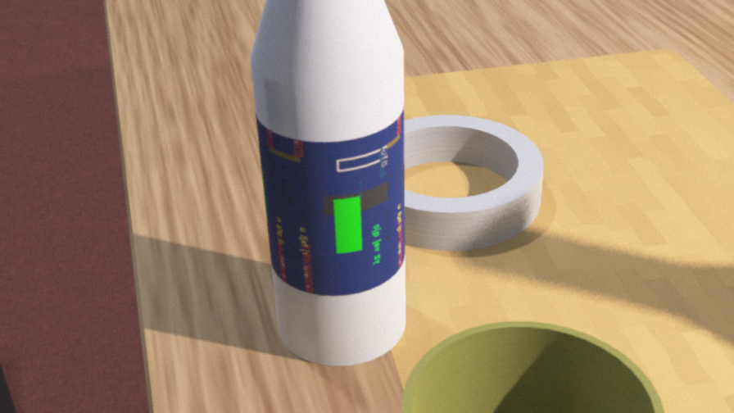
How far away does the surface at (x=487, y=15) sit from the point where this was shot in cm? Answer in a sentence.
It's 75.4 cm away.

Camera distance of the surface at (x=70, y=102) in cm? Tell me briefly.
Estimated at 252.4 cm.

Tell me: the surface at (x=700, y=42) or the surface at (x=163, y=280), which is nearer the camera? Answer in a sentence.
The surface at (x=163, y=280) is nearer.

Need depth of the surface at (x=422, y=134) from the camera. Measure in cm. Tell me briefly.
56.2 cm from the camera.

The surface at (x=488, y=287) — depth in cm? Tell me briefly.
Roughly 47.5 cm.

